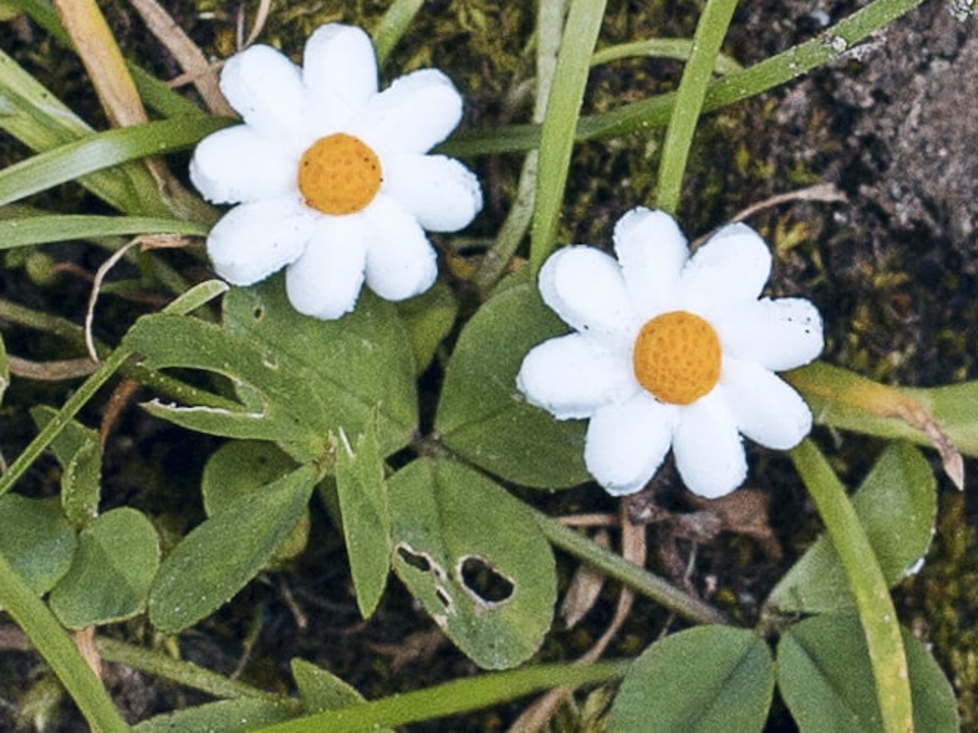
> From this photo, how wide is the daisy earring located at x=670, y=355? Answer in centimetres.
1.4
